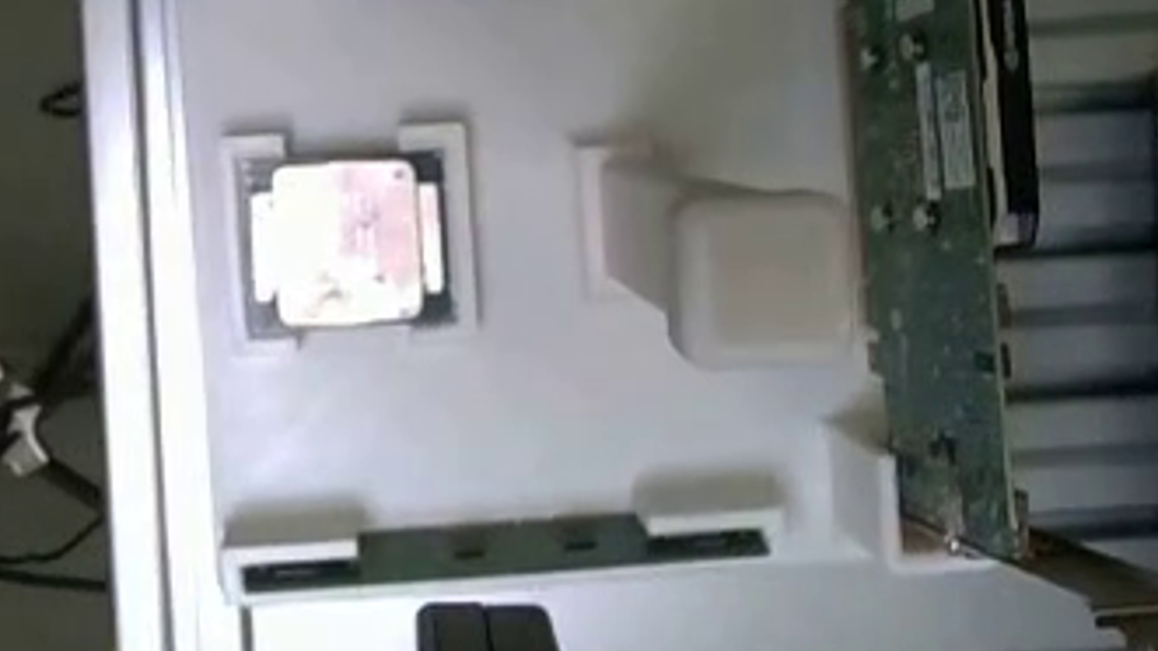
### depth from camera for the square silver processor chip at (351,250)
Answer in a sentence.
The range from the camera to the square silver processor chip at (351,250) is 358 millimeters.

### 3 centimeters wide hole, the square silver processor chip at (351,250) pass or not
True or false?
false

